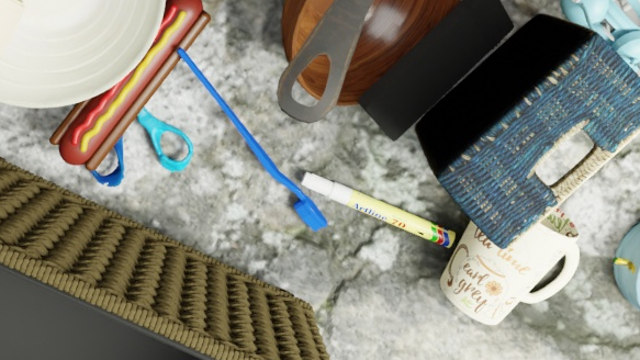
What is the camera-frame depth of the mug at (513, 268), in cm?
81.6
